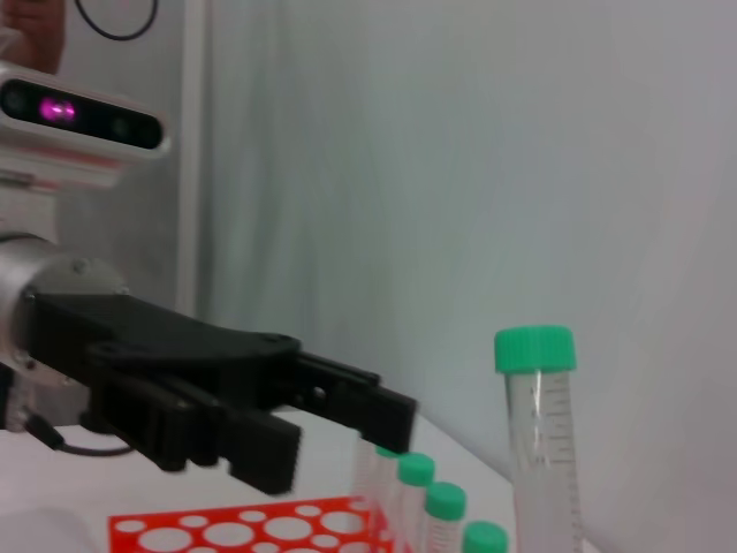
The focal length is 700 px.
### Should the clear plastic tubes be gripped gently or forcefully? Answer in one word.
Gently

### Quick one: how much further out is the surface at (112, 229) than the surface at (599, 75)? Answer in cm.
~107.3 cm

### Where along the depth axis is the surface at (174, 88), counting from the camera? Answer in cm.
~162.5 cm

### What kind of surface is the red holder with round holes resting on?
A white tabletop

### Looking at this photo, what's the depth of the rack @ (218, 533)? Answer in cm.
~42.5 cm

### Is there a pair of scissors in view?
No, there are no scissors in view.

